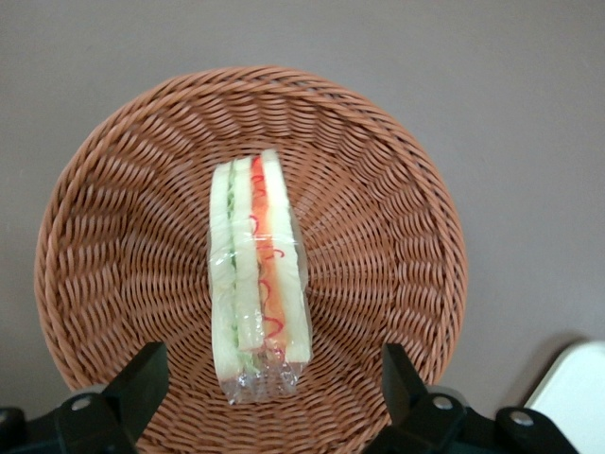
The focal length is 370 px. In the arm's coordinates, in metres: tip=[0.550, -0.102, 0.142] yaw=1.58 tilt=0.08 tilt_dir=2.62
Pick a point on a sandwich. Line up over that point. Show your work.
Sandwich: at (256, 274)
Spot straight below the gripper: (278, 335)
Error right in the image: about -0.012 m
Error up in the image: about 0.026 m
Image right, in the arm's axes = (cos(yaw), sin(yaw)) = (cos(1.58), sin(1.58)) = (-0.009, 1.000)
Image up, in the arm's axes = (-sin(yaw), cos(yaw)) = (-1.000, -0.009)
Move = error right * image right + error up * image up = -0.012 * (-0.009, 1.000) + 0.026 * (-1.000, -0.009) = (-0.026, -0.012) m
Target = tip + move = (0.550, -0.102) + (-0.026, -0.012) = (0.524, -0.114) m
Length of the move = sqrt((-0.026)^2 + (-0.012)^2) = 0.029 m
Lined up before the move (within 0.02 m)? 0.029 >= 0.02, so no
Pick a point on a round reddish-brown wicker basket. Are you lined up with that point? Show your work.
Round reddish-brown wicker basket: at (378, 189)
Spot straight below the gripper: (278, 335)
Error right in the image: about 0.075 m
Error up in the image: about 0.072 m
Image right, in the arm's axes = (cos(yaw), sin(yaw)) = (cos(1.58), sin(1.58)) = (-0.009, 1.000)
Image up, in the arm's axes = (-sin(yaw), cos(yaw)) = (-1.000, -0.009)
Move = error right * image right + error up * image up = 0.075 * (-0.009, 1.000) + 0.072 * (-1.000, -0.009) = (-0.073, 0.074) m
Target = tip + move = (0.550, -0.102) + (-0.073, 0.074) = (0.477, -0.028) m
Length of the move = sqrt((-0.073)^2 + 0.074^2) = 0.104 m
Lined up (within 0.02 m)? 0.104 >= 0.02, so no
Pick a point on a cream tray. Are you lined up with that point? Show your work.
Cream tray: at (579, 388)
Spot straight below the gripper: (278, 335)
Error right in the image: about 0.263 m
Error up in the image: about -0.105 m
Image right, in the arm's axes = (cos(yaw), sin(yaw)) = (cos(1.58), sin(1.58)) = (-0.009, 1.000)
Image up, in the arm's axes = (-sin(yaw), cos(yaw)) = (-1.000, -0.009)
Move = error right * image right + error up * image up = 0.263 * (-0.009, 1.000) + (-0.105) * (-1.000, -0.009) = (0.103, 0.264) m
Target = tip + move = (0.550, -0.102) + (0.103, 0.264) = (0.653, 0.162) m
Length of the move = sqrt(0.103^2 + 0.264^2) = 0.283 m
Lined up (within 0.02 m)? 0.283 >= 0.02, so no
